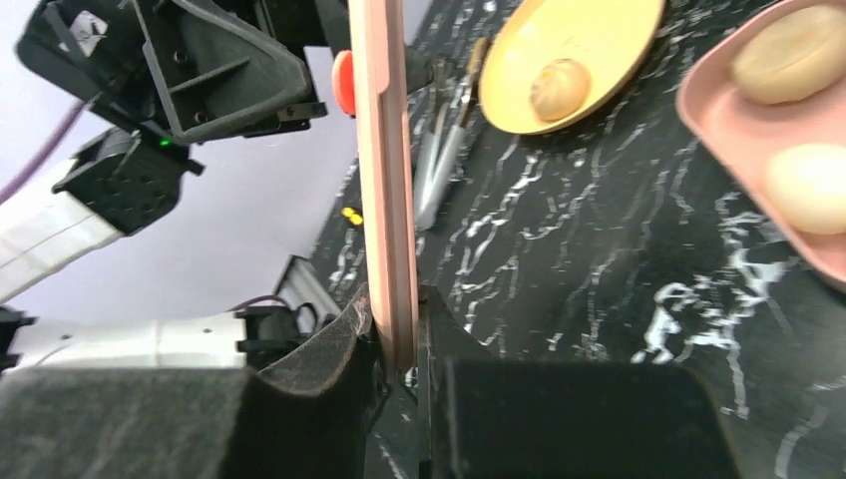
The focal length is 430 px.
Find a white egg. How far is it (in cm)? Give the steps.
Position in the image: (806, 170)
Endpoints: (805, 145), (805, 231)
Size in pixels = 231 − 145 = 86 px
True size ≈ 4.7 cm
Distance = focal length × true size ÷ size in pixels = 430 × 4.7 ÷ 86 = 23.5 cm
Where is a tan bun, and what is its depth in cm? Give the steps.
Position in the image: (562, 82)
Endpoints: (532, 105), (588, 72)
Size in pixels = √((588 − 532)² + (105 − 72)²) = 65 px
True size ≈ 5.8 cm
Distance = focal length × true size ÷ size in pixels = 430 × 5.8 ÷ 65 = 38.4 cm
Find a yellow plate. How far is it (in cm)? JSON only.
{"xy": [598, 32], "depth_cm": 42.2}
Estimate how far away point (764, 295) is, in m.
0.261
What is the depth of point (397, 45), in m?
0.092
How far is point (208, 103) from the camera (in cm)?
21.7
